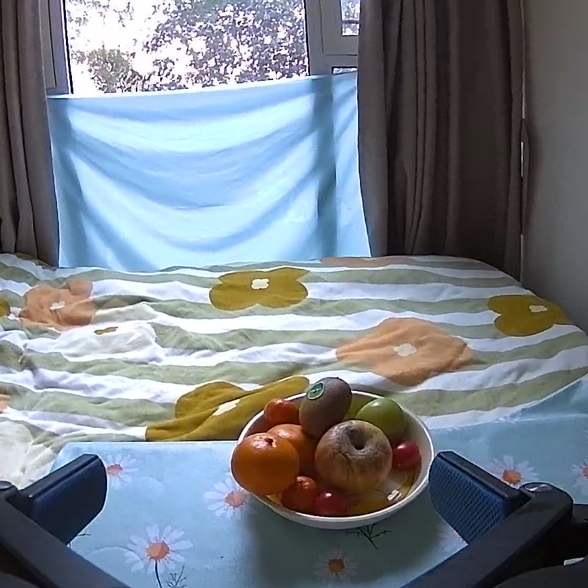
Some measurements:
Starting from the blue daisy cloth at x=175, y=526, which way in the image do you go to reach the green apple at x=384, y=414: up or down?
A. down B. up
B
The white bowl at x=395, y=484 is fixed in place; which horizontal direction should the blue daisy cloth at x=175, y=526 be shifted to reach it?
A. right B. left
A
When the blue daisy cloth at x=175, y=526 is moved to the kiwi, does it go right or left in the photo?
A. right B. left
A
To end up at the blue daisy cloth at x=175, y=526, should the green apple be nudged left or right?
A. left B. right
A
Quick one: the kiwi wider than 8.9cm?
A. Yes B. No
B
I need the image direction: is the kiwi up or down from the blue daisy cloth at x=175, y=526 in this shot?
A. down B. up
B
